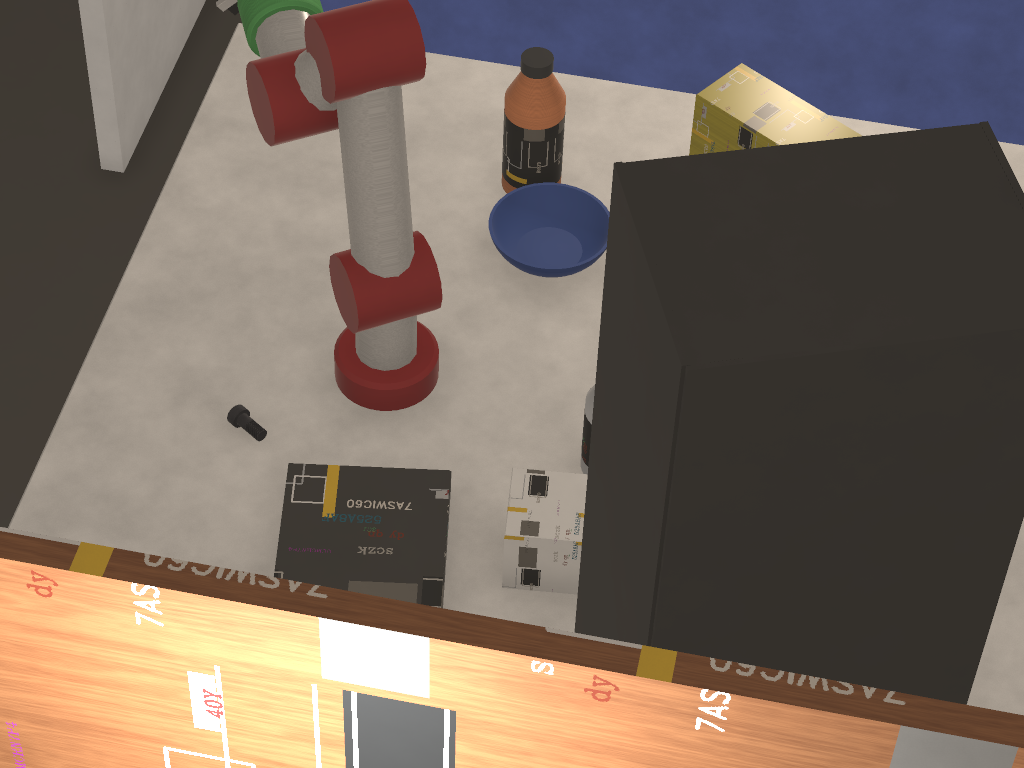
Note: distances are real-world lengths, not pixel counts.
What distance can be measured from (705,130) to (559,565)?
52.1cm

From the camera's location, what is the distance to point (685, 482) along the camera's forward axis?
139.8 centimetres

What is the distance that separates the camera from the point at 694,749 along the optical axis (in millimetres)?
1217

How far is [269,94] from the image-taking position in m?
1.828

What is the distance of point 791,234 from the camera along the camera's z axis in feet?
4.595

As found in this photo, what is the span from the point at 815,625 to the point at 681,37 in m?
1.126

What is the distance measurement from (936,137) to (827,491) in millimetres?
236

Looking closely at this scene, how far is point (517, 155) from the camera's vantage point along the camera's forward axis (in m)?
2.160

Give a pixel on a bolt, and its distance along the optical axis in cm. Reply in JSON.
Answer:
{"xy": [246, 422], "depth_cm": 198.2}

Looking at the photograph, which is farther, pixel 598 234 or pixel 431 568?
pixel 598 234

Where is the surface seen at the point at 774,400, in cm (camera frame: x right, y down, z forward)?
(15.4, 1.0, 135.7)

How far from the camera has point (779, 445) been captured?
138.9cm

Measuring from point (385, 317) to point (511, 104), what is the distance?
295 mm

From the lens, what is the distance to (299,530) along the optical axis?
6.219 ft

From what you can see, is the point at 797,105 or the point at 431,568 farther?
the point at 797,105

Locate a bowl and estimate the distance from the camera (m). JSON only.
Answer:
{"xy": [550, 229], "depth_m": 2.170}

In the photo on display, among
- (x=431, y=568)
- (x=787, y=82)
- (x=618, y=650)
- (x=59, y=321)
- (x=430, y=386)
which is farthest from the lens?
(x=59, y=321)

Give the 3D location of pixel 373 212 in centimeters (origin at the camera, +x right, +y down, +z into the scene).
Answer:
(-11.3, -13.9, 188.2)

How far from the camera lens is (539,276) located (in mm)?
2133
